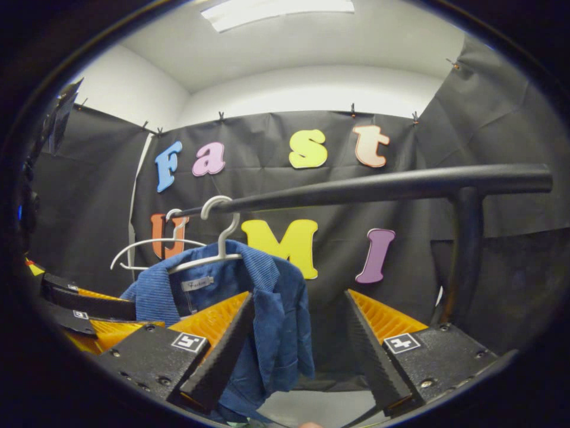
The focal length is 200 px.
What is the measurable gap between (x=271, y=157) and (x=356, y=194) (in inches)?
33.40

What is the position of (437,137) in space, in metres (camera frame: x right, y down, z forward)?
(0.693, -0.413, 0.604)

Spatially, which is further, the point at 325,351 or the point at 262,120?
the point at 262,120

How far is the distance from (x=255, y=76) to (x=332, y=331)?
2.91 metres

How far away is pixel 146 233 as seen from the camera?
3.260 feet

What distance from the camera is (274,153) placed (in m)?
0.91

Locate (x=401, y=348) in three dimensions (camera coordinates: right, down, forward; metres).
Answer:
(0.051, 0.070, 0.053)

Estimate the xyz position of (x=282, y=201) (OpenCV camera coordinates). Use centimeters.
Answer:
(-0.2, -1.2, 16.8)

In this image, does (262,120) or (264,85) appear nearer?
(262,120)

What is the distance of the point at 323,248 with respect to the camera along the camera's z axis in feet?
2.64

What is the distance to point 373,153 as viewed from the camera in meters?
0.81

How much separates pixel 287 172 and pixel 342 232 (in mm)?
399

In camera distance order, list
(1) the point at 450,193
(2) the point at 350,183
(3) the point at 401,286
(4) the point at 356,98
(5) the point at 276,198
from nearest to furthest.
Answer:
(1) the point at 450,193
(2) the point at 350,183
(5) the point at 276,198
(3) the point at 401,286
(4) the point at 356,98

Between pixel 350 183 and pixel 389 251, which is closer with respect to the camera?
pixel 350 183

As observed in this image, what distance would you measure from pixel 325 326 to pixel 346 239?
19.50 inches

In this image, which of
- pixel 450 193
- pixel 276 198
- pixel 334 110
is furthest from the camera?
pixel 334 110

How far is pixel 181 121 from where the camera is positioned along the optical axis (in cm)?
200.8

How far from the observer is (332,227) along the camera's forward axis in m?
0.81

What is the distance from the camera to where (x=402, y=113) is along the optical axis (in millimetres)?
841

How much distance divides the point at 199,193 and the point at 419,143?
4.044 feet

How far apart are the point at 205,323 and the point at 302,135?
96.2 cm

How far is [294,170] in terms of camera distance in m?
0.87

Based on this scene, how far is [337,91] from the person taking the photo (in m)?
1.46
